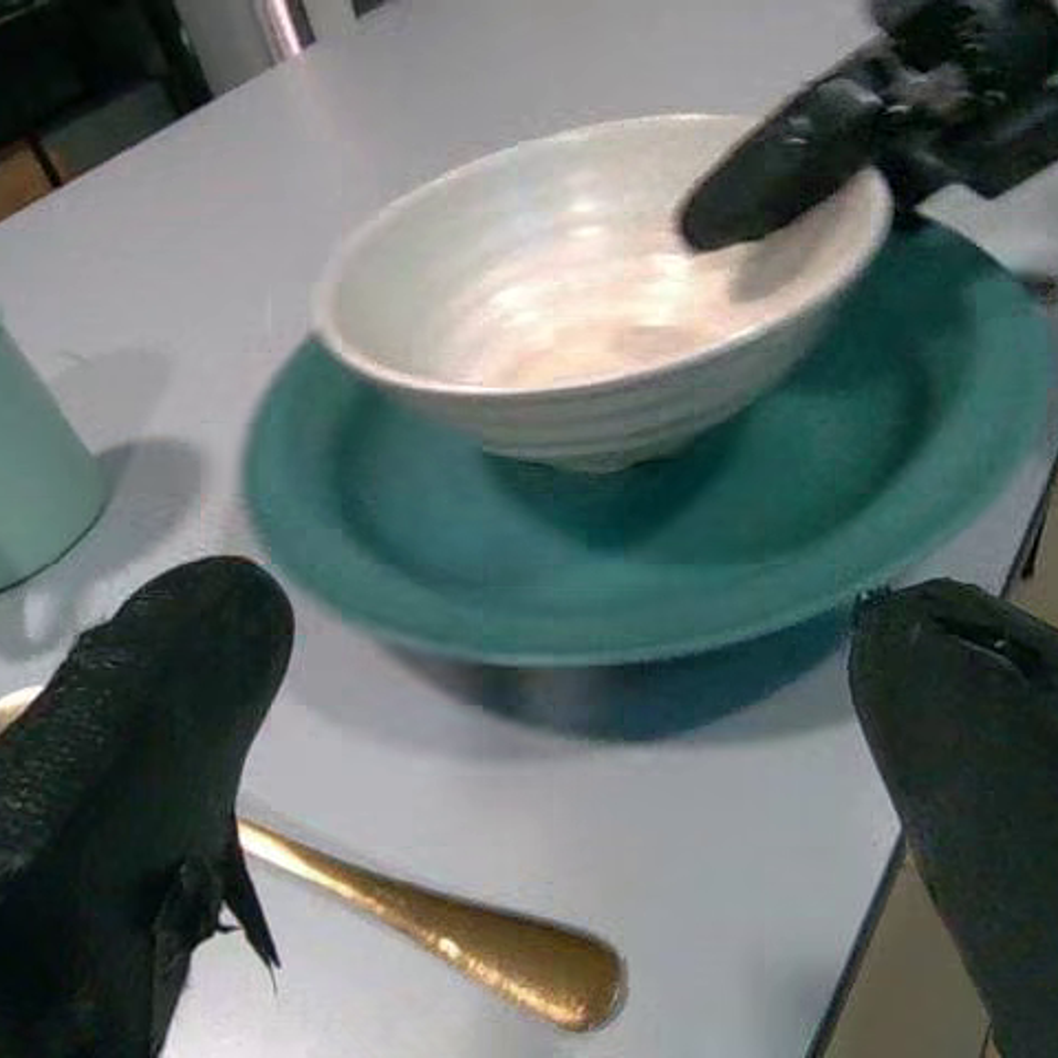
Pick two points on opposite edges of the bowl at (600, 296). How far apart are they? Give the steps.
Physical size ~ 13.4 cm
Edges: (354, 371), (890, 210)
Apparent size = sqrt((890 - 354)**2 + (371 - 210)**2) = 560 px
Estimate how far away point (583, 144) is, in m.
0.280
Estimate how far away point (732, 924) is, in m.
0.169
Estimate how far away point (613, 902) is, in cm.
17.7
